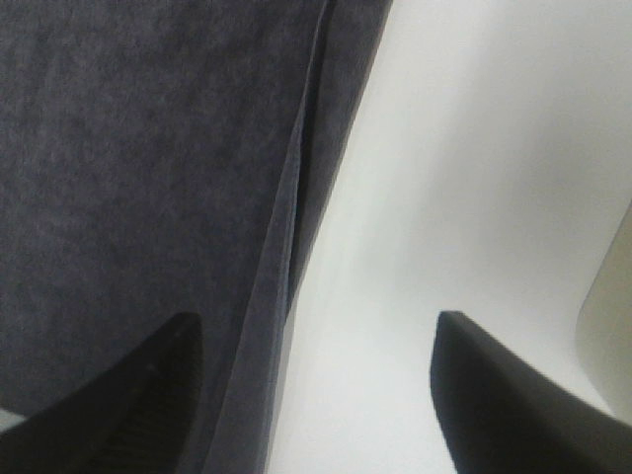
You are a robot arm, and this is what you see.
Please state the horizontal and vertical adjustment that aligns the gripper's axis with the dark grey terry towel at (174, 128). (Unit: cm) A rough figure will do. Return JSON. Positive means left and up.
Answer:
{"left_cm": 7, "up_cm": 2}
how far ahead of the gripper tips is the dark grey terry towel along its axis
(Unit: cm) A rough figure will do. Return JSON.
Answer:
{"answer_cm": 17}
